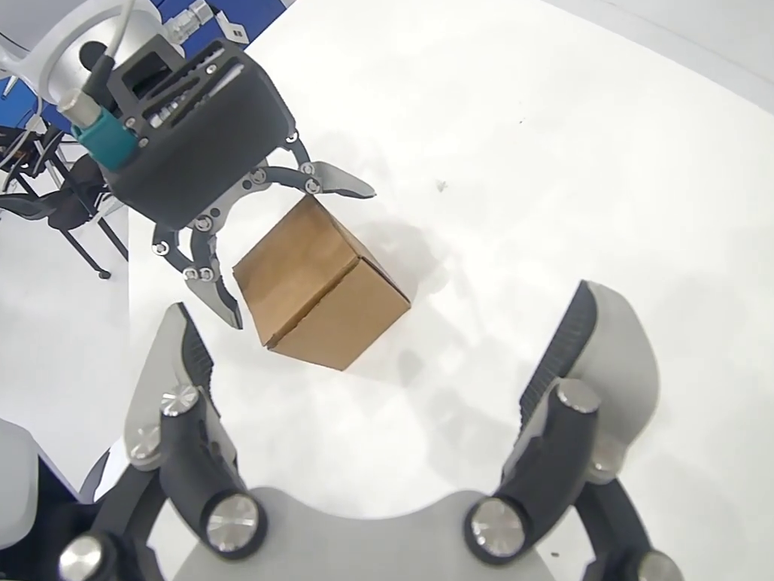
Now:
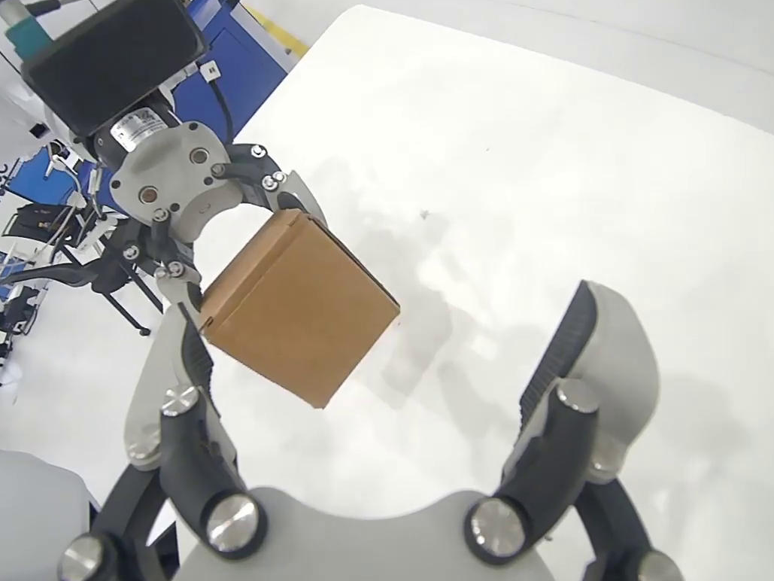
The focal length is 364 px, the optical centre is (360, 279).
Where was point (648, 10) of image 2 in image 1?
[665, 1]
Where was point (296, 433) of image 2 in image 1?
[274, 412]
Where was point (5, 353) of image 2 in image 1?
out of view
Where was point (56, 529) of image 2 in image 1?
[7, 489]
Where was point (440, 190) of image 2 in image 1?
[456, 165]
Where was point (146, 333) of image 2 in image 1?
[106, 276]
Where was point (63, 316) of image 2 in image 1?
[16, 249]
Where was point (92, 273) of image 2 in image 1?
[49, 207]
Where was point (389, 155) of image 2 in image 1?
[400, 118]
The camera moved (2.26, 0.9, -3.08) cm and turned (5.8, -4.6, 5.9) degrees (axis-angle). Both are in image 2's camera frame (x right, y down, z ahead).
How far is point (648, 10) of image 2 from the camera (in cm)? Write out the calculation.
Same point in image 1: (665, 1)
Lens distortion: too large to triangulate
Depth by eye ~ 105.1 cm
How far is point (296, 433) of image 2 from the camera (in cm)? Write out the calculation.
Same point in image 1: (274, 412)
Lens distortion: small
With the camera's turn undone = (274, 412) rotated by (-5.8, 4.6, -5.9) degrees = (318, 460)
Parallax in y = 460 - 433 = 27 px
Pixels from centre = 460 - 279 = 181 px
Depth = (focal length * move down - pixels from centre * move ahead) / parallax = (364 * 0.9 - 181 * (-3.08)) / 27 = (327.6 - (-557.48)) / 27 = 885.08 / 27 = 32.8 cm
